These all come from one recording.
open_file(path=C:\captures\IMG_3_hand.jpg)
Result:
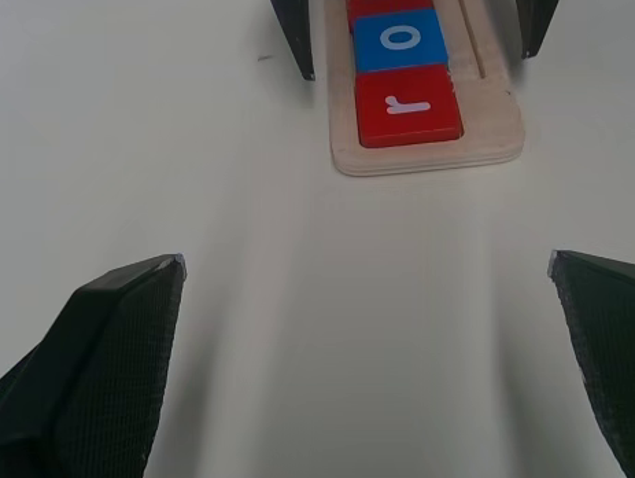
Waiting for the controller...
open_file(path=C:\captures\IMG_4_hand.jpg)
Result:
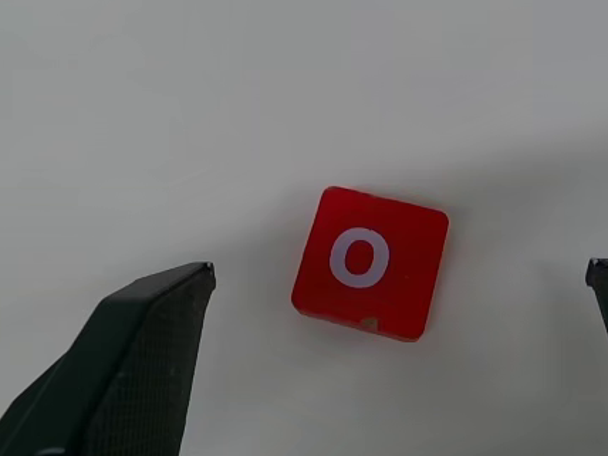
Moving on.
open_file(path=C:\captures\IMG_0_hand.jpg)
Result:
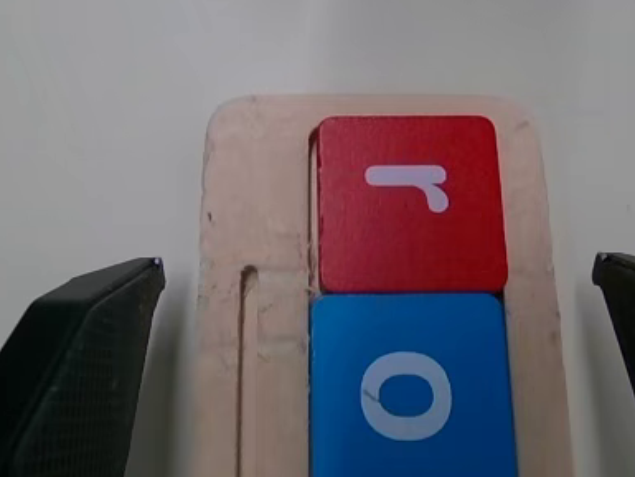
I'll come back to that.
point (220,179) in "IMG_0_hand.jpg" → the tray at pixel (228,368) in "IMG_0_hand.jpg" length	1.2in
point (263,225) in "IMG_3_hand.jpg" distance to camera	7.1in
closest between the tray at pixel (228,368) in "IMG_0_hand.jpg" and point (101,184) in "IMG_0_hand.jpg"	The tray at pixel (228,368) in "IMG_0_hand.jpg"
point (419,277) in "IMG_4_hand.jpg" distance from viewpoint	4.7in
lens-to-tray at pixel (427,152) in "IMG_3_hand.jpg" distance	7.1in
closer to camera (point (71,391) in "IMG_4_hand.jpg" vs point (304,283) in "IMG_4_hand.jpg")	Point (71,391) in "IMG_4_hand.jpg"
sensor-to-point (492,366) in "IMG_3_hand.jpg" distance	5.7in
